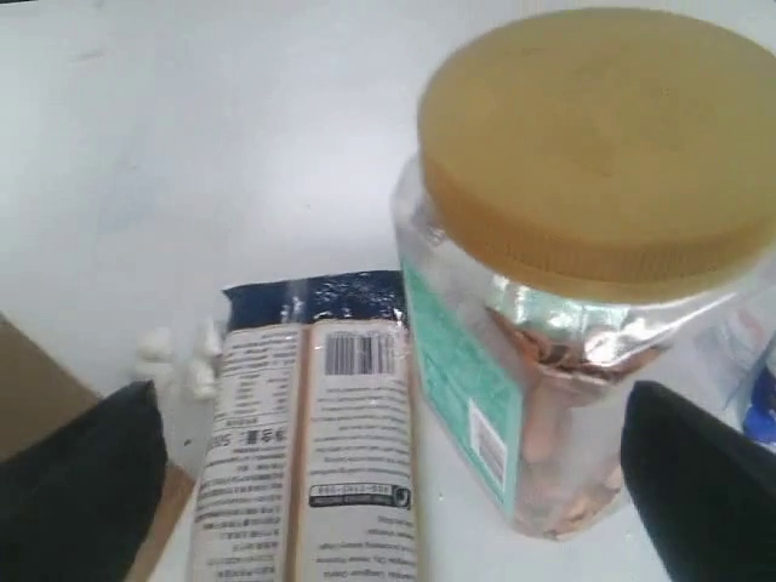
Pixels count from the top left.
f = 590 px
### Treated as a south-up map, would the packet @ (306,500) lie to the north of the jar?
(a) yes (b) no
(a) yes

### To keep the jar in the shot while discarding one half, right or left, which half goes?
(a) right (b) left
(b) left

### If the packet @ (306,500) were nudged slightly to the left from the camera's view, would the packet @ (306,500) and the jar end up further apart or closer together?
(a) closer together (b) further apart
(b) further apart

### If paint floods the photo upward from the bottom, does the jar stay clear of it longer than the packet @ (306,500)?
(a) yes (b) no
(a) yes

